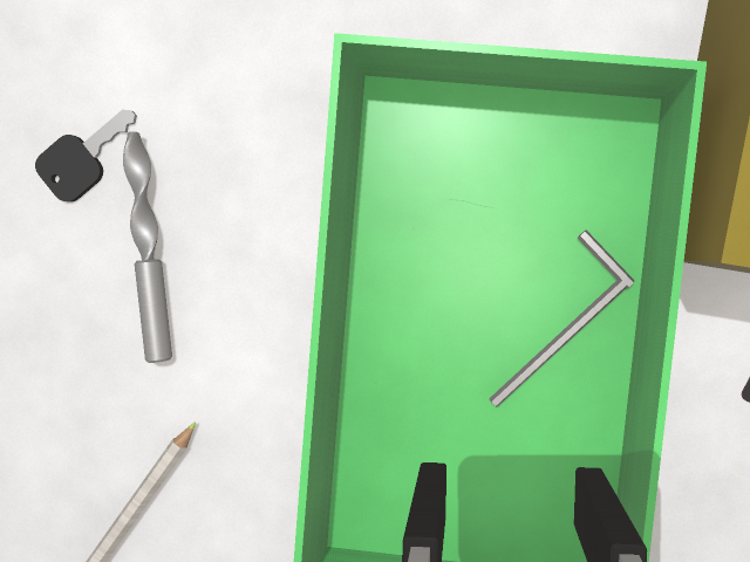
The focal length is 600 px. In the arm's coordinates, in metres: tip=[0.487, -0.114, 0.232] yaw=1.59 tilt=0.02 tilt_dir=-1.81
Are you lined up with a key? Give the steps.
Key: pixel (79, 159)
Where the gripper would land: (496, 371)
Error right in the image ≈ -0.195 m
Error up in the image ≈ 0.093 m
Image right, in the arm's axes = (cos(yaw), sin(yaw)) = (cos(1.59), sin(1.59)) = (-0.019, 1.000)
Image up, in the arm's axes = (-sin(yaw), cos(yaw)) = (-1.000, -0.019)
Move = error right × image right + error up × image up = -0.195 × (-0.019, 1.000) + 0.093 × (-1.000, -0.019) = (-0.089, -0.197) m
Target = tip + move = (0.487, -0.114) + (-0.089, -0.197) = (0.398, -0.311) m
Distance to move = √((-0.089)² + (-0.197)²) = 0.216 m
Lined up (within 0.02 m)? 0.216 ≥ 0.02, so no
